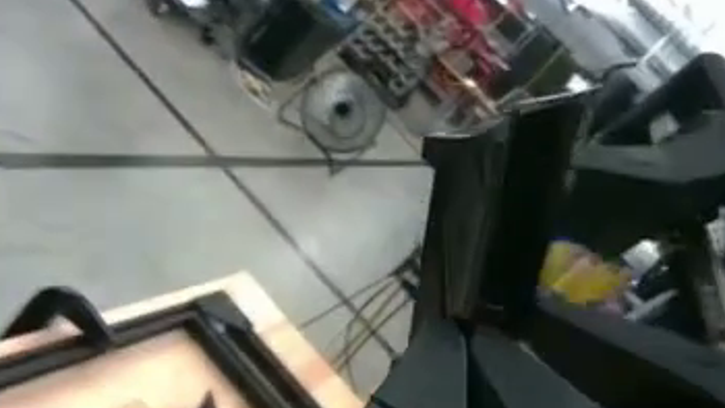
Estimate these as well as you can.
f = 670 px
- How far back from the lens is pixel <208, 297> in m?
- Approximately 0.8 m.
- At what distance from the camera does pixel <255, 40> appear in m?
- It's roughly 4.5 m from the lens.
- Please tell me the depth of pixel <523, 9> as seen from the camera. In m, please.
- That's 5.2 m.
- What's the depth to pixel <220, 108> in m?
- Its depth is about 3.8 m.
- Is the distance from the camera to pixel <218, 255> smaller than the distance from the camera to pixel <59, 228>?
- no
- Work out how far pixel <220, 108> is from pixel <255, 40>. In m, please.
- About 0.9 m apart.
- What is the Euclidean distance between pixel <657, 177> and pixel <523, 9> in m?
- 5.3 m
